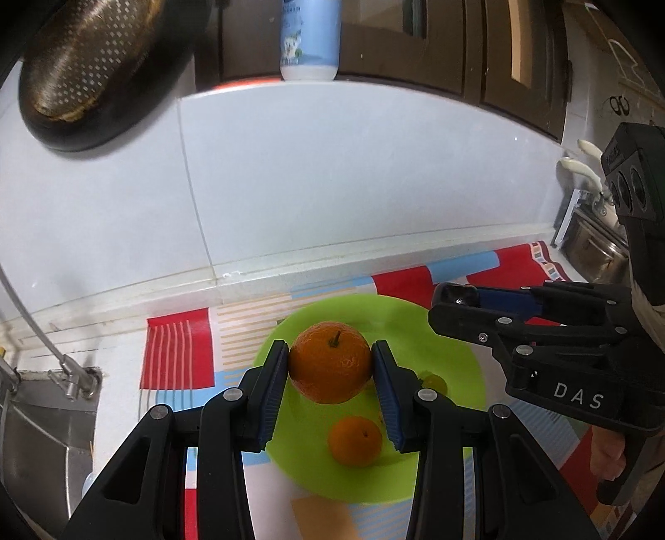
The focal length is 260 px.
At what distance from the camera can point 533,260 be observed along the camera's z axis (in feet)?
1.254

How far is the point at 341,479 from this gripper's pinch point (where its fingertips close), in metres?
0.113

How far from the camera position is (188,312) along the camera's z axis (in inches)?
10.62

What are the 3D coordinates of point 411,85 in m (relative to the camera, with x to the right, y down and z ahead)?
(0.108, -0.260, 0.251)

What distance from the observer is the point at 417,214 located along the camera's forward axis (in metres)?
0.308

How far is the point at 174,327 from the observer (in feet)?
0.836

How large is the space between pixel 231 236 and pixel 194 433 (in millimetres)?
224

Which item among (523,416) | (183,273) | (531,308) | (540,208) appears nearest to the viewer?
(531,308)

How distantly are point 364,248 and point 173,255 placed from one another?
22.8 centimetres

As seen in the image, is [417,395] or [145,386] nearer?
[417,395]

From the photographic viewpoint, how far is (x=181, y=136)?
17.2 centimetres

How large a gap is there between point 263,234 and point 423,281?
212mm

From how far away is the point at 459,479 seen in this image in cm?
4.1

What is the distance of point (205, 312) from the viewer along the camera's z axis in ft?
0.894

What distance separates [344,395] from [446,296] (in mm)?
80

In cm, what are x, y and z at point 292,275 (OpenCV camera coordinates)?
(-4.3, -0.8, 29.2)

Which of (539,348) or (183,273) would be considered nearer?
(539,348)

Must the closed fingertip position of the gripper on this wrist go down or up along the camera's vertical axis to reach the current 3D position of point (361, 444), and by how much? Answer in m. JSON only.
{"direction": "down", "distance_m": 0.079}

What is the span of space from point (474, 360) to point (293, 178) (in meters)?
0.257

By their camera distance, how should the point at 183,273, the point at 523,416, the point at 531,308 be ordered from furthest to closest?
the point at 183,273 > the point at 523,416 > the point at 531,308

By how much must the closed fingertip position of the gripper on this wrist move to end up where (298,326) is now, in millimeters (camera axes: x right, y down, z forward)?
(-32, 10, 127)

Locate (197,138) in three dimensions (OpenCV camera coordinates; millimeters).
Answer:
(-118, -128, 179)

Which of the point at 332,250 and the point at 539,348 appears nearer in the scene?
the point at 539,348

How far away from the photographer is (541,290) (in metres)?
0.111

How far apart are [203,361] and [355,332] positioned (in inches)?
7.86

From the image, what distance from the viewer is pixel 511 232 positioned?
1.251 feet

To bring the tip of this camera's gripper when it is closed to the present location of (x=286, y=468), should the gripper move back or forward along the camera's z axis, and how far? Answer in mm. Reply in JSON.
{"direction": "forward", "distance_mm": 20}
